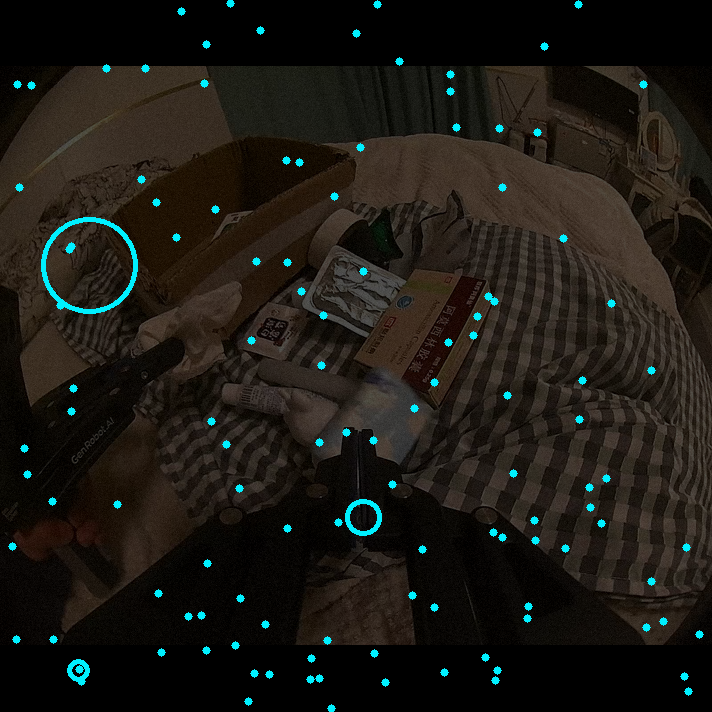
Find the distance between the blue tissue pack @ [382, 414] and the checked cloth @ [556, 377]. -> 4.8 inches.
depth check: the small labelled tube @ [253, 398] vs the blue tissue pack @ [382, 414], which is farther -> The small labelled tube.
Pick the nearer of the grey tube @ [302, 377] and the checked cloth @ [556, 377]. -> The checked cloth.
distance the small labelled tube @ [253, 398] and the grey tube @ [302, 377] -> 1.9 inches.
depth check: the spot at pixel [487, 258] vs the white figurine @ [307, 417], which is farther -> The spot at pixel [487, 258].
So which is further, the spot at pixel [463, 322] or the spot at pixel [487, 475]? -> The spot at pixel [463, 322].
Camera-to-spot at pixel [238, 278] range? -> 8.9 inches.
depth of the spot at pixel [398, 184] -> 16.8 inches.
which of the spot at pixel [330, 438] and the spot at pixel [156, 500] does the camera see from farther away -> The spot at pixel [156, 500].
